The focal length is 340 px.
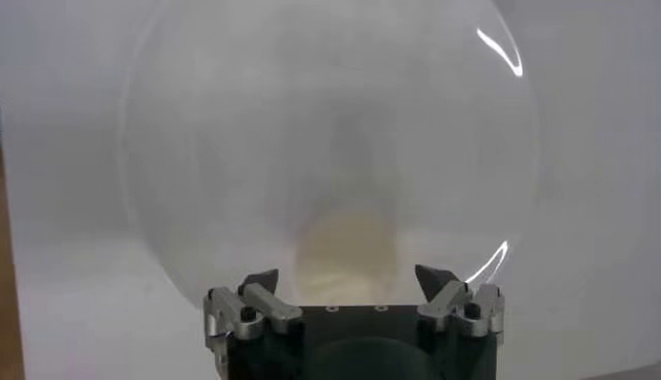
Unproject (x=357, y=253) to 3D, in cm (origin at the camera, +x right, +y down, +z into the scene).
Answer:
(1.9, 4.7, 27.2)

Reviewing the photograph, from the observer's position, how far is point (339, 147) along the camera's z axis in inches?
10.31

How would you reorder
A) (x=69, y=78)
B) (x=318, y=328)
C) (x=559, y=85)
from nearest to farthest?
(x=318, y=328)
(x=69, y=78)
(x=559, y=85)

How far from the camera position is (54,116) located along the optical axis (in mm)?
223

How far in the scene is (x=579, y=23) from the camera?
0.306 m

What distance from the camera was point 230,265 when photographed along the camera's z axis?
249 mm

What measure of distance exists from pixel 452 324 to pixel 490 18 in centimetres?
22.8

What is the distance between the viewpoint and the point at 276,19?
241mm

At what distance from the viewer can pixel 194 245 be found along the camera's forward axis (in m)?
0.241

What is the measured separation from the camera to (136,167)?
0.725 ft

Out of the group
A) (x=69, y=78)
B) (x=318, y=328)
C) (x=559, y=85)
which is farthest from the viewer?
(x=559, y=85)

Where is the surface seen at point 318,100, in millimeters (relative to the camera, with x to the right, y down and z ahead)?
(-12, -69, 255)

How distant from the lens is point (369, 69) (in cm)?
26.0

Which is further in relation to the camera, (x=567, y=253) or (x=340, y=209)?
(x=567, y=253)

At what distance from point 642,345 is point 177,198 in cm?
47.8

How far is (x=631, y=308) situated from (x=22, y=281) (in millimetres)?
534

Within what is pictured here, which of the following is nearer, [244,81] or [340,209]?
[244,81]

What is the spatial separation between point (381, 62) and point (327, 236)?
0.459 feet

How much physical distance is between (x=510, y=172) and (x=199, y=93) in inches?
9.77

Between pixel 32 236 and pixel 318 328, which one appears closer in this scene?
pixel 318 328

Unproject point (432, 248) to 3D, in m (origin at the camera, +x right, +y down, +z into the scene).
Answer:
(0.080, 0.045, 0.281)

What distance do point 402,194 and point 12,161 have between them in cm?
26.9

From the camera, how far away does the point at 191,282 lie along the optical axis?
0.779 ft
